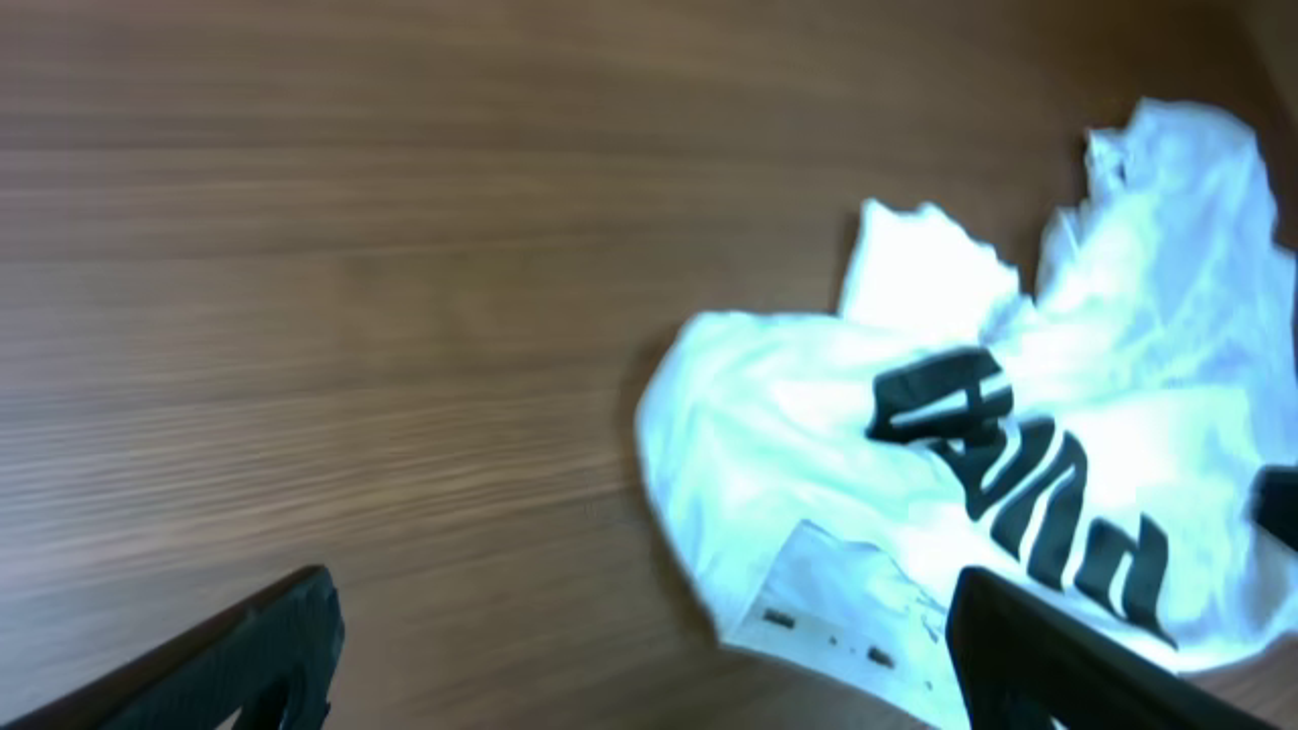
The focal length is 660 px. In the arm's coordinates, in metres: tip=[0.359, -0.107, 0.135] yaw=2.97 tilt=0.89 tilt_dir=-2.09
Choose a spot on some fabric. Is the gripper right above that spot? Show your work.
Fabric: at (903, 439)
Where the gripper would land: (472, 607)
Error right in the picture ≈ 0.187 m
Error up in the picture ≈ 0.076 m
Picture right, in the arm's axes = (cos(yaw), sin(yaw)) = (cos(2.97), sin(2.97)) = (-0.985, 0.171)
Picture up, in the arm's axes = (-sin(yaw), cos(yaw)) = (-0.171, -0.985)
Move = error right × picture right + error up × picture up = 0.187 × (-0.985, 0.171) + 0.076 × (-0.171, -0.985) = (-0.197, -0.043) m
Goal = tip + move = (0.359, -0.107) + (-0.197, -0.043) = (0.162, -0.150) m
Length of the move = √((-0.197)² + (-0.043)²) = 0.202 m
Lined up (within 0.02 m)? 0.202 ≥ 0.02, so no
